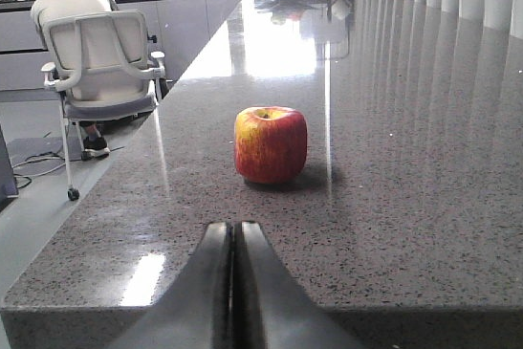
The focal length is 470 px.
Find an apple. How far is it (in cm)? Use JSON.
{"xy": [272, 144], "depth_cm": 40.0}
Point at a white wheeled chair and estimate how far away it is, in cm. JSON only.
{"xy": [100, 56], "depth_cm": 211.9}
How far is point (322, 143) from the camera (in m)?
0.513
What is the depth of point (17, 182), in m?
2.665
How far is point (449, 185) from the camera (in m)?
0.401
